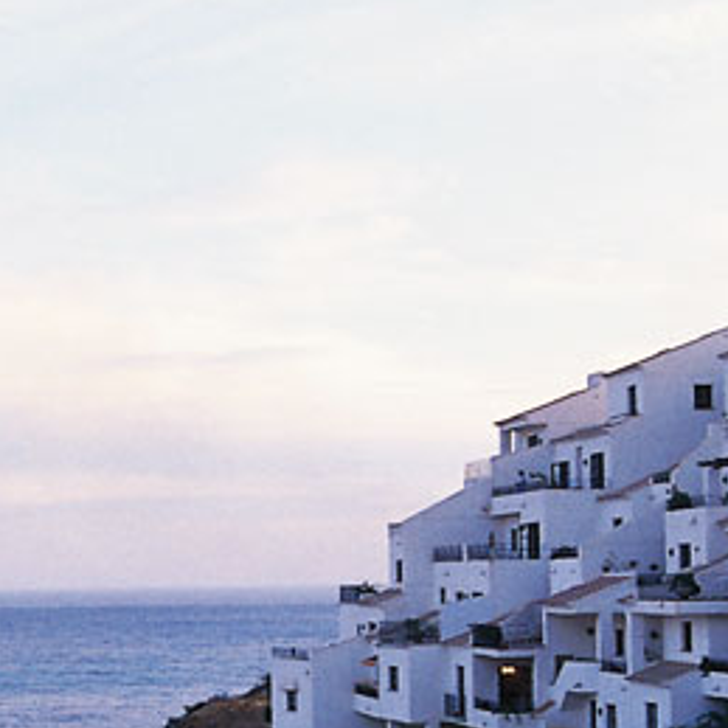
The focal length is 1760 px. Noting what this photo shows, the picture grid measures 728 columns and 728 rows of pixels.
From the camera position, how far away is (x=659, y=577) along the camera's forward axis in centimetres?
4913

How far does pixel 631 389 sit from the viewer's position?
2426 inches

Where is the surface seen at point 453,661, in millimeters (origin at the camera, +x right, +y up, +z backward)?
(2639, -8873, -52224)

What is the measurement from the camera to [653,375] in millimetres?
61082

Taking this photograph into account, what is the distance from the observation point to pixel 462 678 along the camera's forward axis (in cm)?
5186

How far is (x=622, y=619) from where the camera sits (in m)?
48.8

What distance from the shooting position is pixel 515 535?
6016 cm

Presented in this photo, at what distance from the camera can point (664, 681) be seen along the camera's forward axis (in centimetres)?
4204

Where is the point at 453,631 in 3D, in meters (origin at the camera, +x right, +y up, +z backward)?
(2.75, -8.26, -54.37)

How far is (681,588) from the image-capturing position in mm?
45167

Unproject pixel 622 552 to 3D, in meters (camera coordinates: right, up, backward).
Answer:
(7.93, -5.77, -53.76)

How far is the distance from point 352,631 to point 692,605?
21.4 meters

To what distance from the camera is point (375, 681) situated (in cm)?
5564
